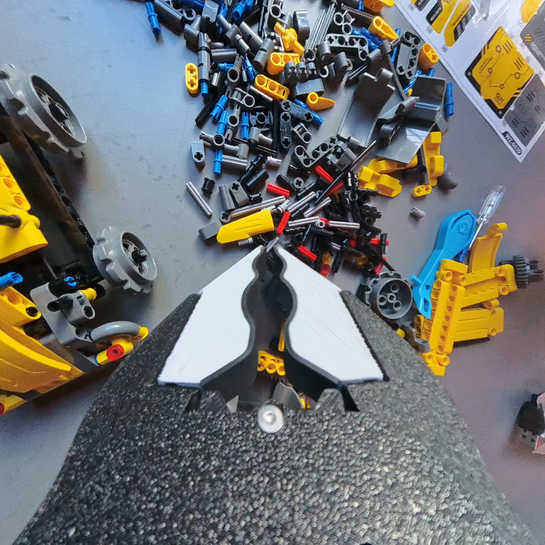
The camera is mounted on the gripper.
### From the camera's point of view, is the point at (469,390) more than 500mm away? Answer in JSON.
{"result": false}

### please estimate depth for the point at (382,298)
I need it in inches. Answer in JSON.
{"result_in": 6.8}

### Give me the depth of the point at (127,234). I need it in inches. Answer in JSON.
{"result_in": 4.9}

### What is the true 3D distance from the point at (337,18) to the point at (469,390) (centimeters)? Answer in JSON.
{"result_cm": 31.6}

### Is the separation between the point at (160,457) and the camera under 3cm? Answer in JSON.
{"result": false}

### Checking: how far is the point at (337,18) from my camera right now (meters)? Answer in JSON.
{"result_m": 0.157}

